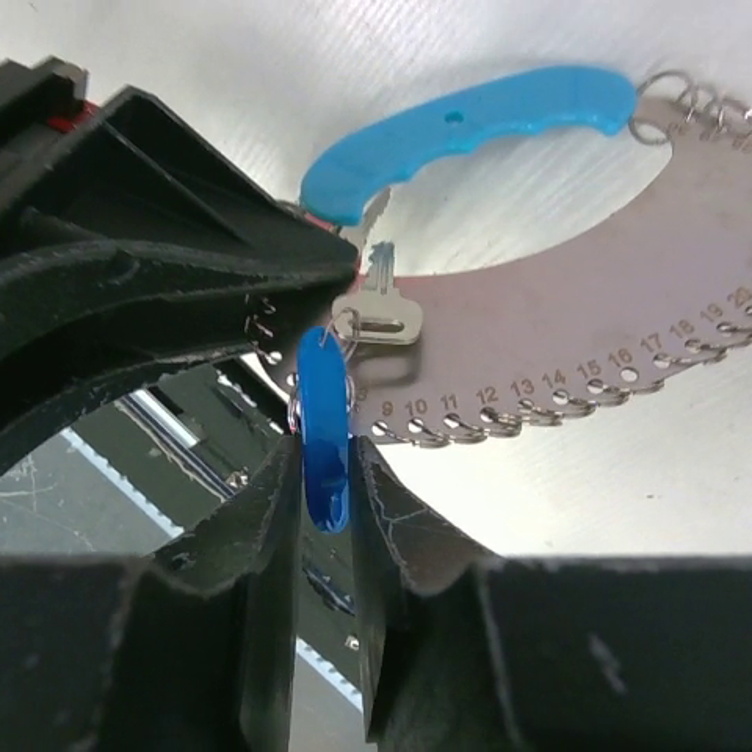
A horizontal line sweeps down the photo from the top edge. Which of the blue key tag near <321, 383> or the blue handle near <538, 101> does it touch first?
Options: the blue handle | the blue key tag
the blue handle
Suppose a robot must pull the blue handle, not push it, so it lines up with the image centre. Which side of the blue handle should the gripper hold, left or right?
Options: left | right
left
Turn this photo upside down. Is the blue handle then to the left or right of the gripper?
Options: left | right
left
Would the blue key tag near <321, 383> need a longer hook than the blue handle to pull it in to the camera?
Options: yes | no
no
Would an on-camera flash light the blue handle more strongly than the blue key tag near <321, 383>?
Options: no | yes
no
